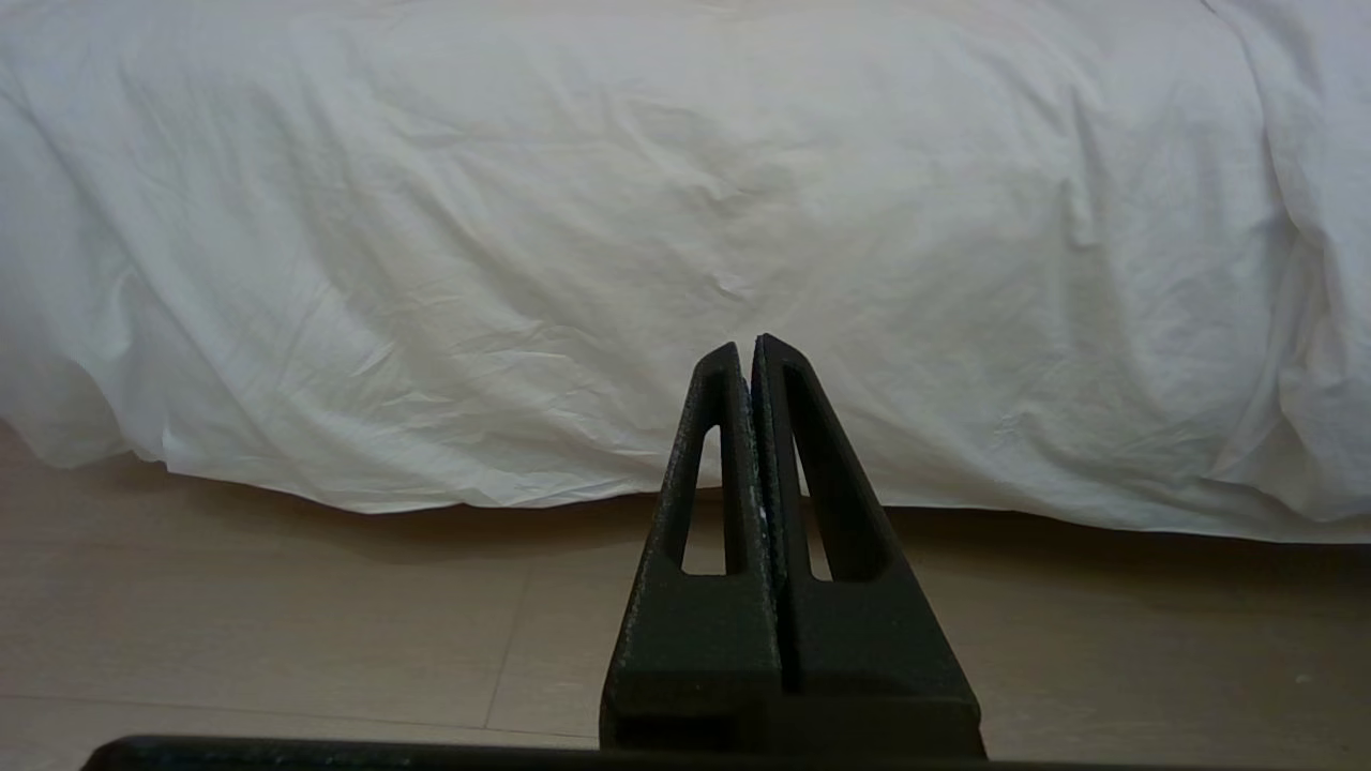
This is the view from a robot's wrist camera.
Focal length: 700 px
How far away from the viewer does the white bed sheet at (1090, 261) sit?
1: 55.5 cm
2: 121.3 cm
1: 55.5 cm
